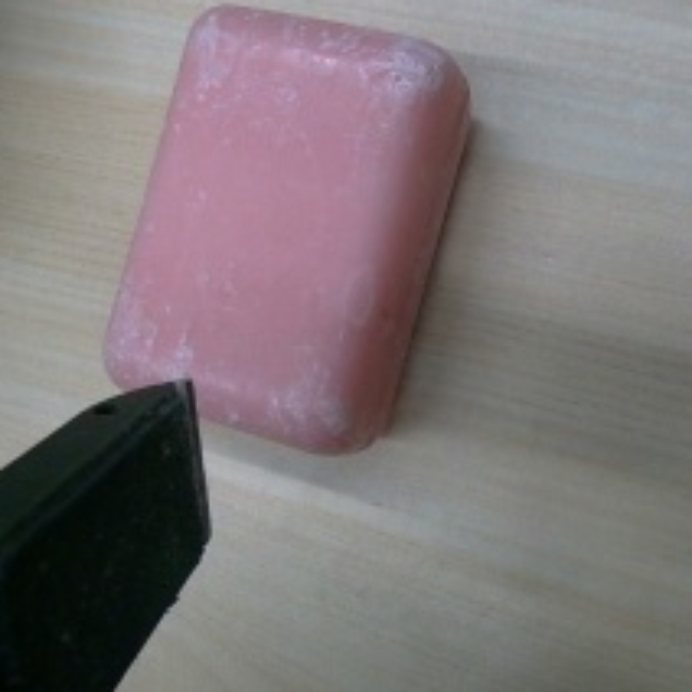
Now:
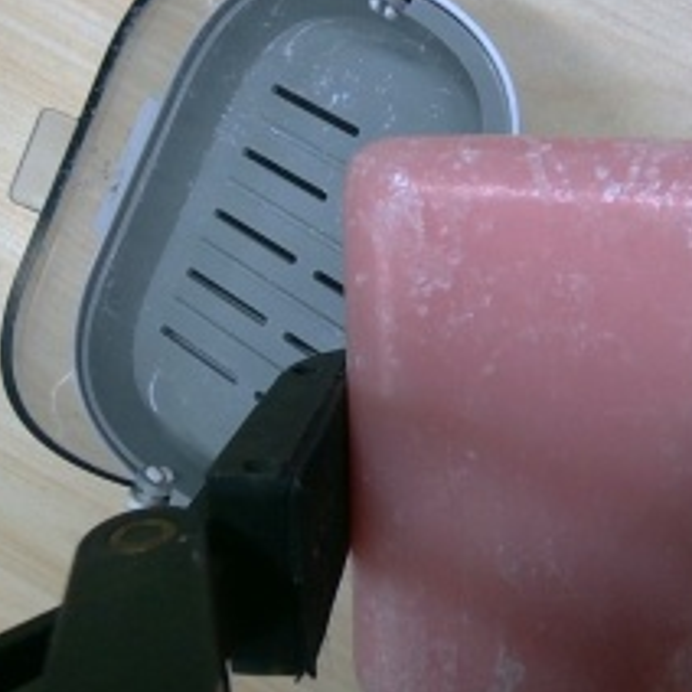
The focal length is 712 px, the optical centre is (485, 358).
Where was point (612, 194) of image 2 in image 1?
moved
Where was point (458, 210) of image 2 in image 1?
moved
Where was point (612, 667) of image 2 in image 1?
moved
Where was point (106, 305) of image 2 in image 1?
out of view
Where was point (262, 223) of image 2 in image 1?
out of view
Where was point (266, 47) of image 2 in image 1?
out of view
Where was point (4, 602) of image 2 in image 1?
out of view
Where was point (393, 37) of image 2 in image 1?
out of view
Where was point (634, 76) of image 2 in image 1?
out of view
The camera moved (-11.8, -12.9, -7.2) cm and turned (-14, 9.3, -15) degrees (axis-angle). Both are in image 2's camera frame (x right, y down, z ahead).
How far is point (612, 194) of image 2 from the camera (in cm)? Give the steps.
Match in image 1: it moved, so can't triangulate
Depth ≈ 7.7 cm
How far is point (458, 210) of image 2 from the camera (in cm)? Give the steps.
Match in image 1: it moved, so can't triangulate
Depth ≈ 7.7 cm
